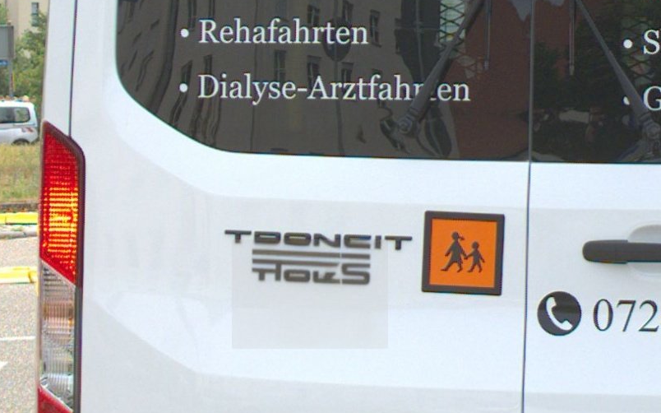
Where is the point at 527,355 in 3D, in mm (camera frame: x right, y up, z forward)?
(354, -267, 5077)

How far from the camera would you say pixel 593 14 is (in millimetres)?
4941

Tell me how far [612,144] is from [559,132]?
0.36 feet

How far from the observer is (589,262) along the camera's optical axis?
5.07m

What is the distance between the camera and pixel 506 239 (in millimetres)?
5087

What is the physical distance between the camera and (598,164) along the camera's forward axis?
5.03 metres

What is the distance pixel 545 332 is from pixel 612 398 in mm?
260

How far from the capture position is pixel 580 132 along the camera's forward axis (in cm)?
507

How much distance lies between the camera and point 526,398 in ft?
16.6

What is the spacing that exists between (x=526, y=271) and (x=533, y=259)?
0.06 m

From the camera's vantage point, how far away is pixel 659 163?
493 centimetres

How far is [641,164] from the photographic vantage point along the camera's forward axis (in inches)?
198

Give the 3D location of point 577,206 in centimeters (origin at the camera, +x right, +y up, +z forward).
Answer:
(44, 0, 505)

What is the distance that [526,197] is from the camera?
5.09 m

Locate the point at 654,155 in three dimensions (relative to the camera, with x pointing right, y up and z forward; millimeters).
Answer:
(584, 92, 5075)
